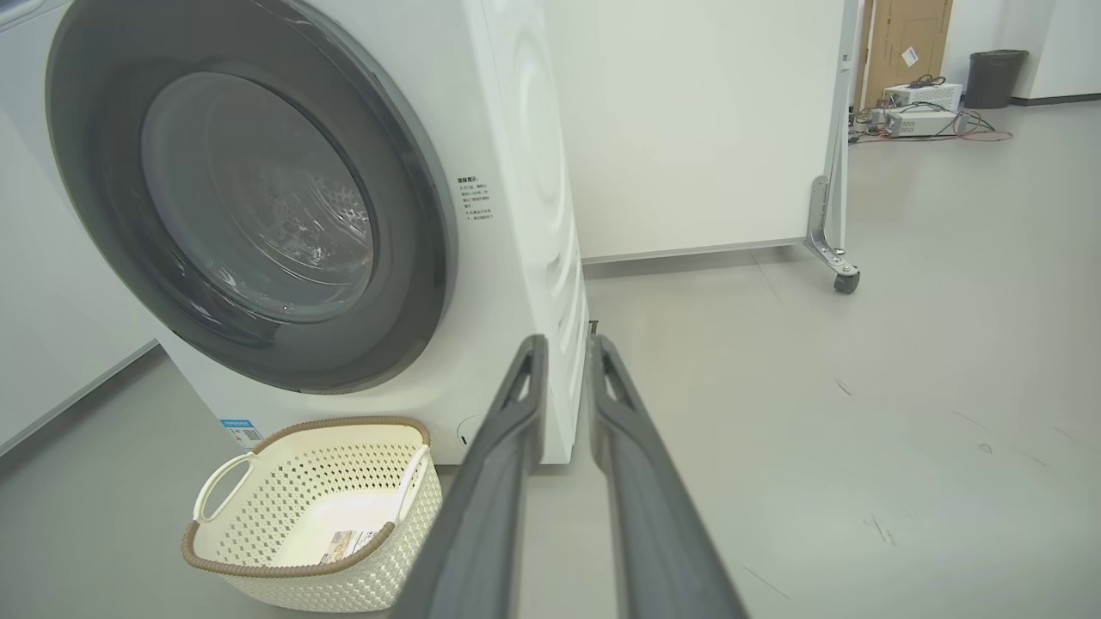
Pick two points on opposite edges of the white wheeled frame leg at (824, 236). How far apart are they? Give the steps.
True span ≈ 24.7 cm
Edge pixels: (810, 194), (843, 293)
Span in the image = sqrt((843 - 810)^2 + (293 - 194)^2) = 104 px
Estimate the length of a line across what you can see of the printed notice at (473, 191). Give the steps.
True span ≈ 4.4 cm
Edge pixels: (471, 176), (479, 220)
Span in the image = sqrt((479 - 471)^2 + (220 - 176)^2) = 45 px
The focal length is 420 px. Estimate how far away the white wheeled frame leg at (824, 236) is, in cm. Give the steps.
Depth = focal length * true span / span in the image = 420 * 24.7 / 104 = 99.8 cm
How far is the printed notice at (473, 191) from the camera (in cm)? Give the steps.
Depth = focal length * true span / span in the image = 420 * 4.4 / 45 = 41.1 cm
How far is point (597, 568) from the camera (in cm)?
54.0
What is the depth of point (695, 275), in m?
1.166
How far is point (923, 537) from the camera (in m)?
0.499
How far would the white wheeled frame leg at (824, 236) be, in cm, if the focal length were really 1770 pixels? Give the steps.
Depth = focal length * true span / span in the image = 1770 * 24.7 / 104 = 420.4 cm
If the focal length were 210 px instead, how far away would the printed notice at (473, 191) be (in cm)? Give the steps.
Depth = focal length * true span / span in the image = 210 * 4.4 / 45 = 20.5 cm
